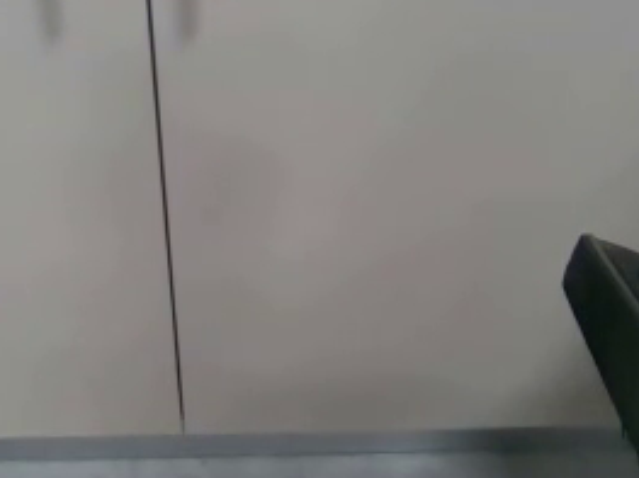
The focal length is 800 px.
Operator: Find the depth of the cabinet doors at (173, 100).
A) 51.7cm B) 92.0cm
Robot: A) 51.7cm
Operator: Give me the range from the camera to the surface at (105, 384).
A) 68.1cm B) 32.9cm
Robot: A) 68.1cm
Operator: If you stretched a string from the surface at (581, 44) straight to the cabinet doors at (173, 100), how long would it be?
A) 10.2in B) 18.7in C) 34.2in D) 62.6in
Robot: A) 10.2in
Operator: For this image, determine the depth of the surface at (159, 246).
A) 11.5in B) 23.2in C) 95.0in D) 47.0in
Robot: B) 23.2in
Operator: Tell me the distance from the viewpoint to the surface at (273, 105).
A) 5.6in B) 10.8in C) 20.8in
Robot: C) 20.8in
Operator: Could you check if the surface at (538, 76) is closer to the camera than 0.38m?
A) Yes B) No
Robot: B) No
